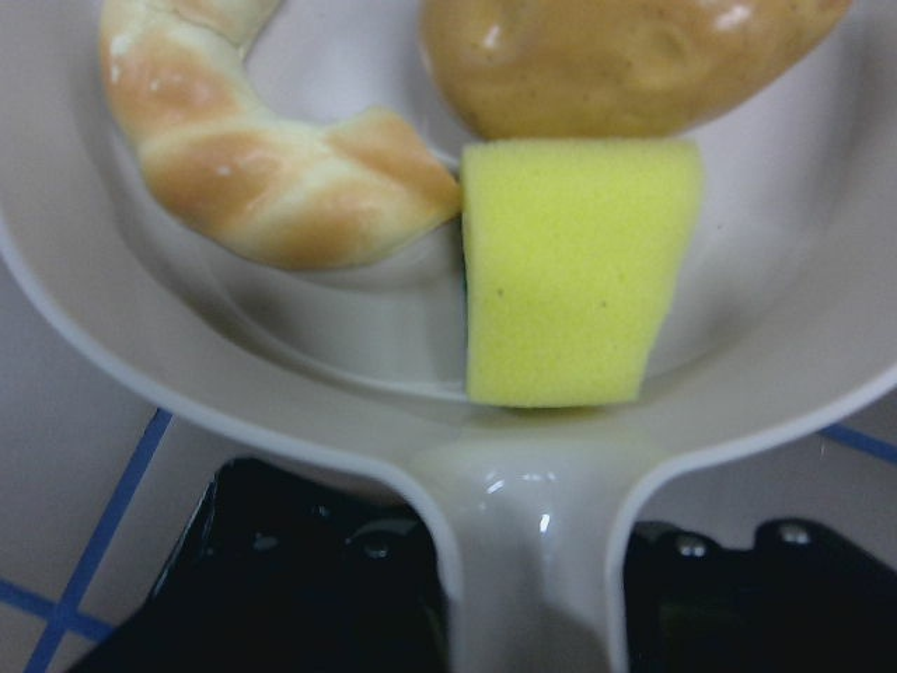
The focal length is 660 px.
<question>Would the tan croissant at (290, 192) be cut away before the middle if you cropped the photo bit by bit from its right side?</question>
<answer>no</answer>
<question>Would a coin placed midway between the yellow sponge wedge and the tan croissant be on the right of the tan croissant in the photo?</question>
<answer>yes</answer>
